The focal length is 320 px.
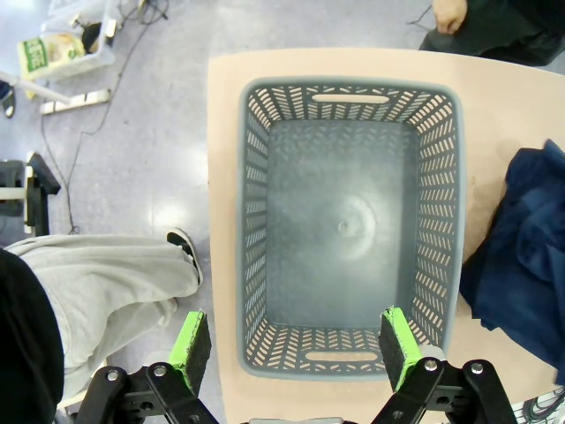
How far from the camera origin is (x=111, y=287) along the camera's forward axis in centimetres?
63.2

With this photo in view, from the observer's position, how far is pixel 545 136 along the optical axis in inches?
14.65

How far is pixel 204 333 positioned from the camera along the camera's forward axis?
12.4cm

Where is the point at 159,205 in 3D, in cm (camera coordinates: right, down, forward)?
(-53.2, -3.4, 132.1)

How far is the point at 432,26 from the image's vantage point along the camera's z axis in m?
1.163

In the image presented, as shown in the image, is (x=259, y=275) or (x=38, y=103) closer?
(x=259, y=275)

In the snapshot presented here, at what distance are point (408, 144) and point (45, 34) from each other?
6.375 feet

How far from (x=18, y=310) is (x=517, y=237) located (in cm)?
68.6

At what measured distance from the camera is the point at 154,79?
130.8 cm

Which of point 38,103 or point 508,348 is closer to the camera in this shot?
point 508,348

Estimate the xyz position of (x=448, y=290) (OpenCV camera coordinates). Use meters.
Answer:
(0.170, 0.079, 0.291)

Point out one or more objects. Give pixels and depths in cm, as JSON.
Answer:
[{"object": "grey-trousered leg", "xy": [98, 283], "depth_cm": 58.1}]

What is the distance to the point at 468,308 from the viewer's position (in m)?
0.401

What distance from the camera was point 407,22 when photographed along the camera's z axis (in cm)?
117.5

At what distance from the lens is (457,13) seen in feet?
1.654

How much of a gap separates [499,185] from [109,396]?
490mm

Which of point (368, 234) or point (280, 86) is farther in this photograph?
point (368, 234)

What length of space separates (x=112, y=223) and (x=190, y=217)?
0.409 metres
